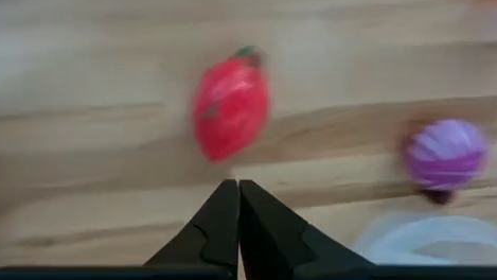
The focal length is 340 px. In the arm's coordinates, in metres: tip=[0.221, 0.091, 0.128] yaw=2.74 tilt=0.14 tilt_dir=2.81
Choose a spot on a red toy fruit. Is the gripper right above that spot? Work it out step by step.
Red toy fruit: pixel (232, 95)
Where the gripper would land: (206, 112)
Offset right in the image ≈ 0.015 m
Offset up in the image ≈ 0.010 m
Image right, in the arm's axes = (cos(yaw), sin(yaw)) = (cos(2.74), sin(2.74)) = (-0.920, 0.391)
Image up, in the arm's axes = (-sin(yaw), cos(yaw)) = (-0.391, -0.920)
Move = offset right · image right + offset up · image up = 0.015 · (-0.920, 0.391) + 0.010 · (-0.391, -0.920) = (-0.018, -0.003) m
Goal = tip + move = (0.221, 0.091) + (-0.018, -0.003) = (0.203, 0.088) m
Distance to move = √((-0.018)² + (-0.003)²) = 0.018 m
Lined up (within 0.02 m)? 0.018 < 0.02, so yes
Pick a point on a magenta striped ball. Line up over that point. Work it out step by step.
Magenta striped ball: pixel (446, 152)
Where the gripper would land: (206, 112)
Offset right in the image ≈ 0.178 m
Offset up in the image ≈ -0.040 m
Image right, in the arm's axes = (cos(yaw), sin(yaw)) = (cos(2.74), sin(2.74)) = (-0.920, 0.391)
Image up, in the arm's axes = (-sin(yaw), cos(yaw)) = (-0.391, -0.920)
Move = offset right · image right + offset up · image up = 0.178 · (-0.920, 0.391) + (-0.040) · (-0.391, -0.920) = (-0.148, 0.106) m
Goal = tip + move = (0.221, 0.091) + (-0.148, 0.106) = (0.073, 0.197) m
Distance to move = √((-0.148)² + 0.106²) = 0.182 m
Lined up already (within 0.02 m)? 0.182 ≥ 0.02, so no
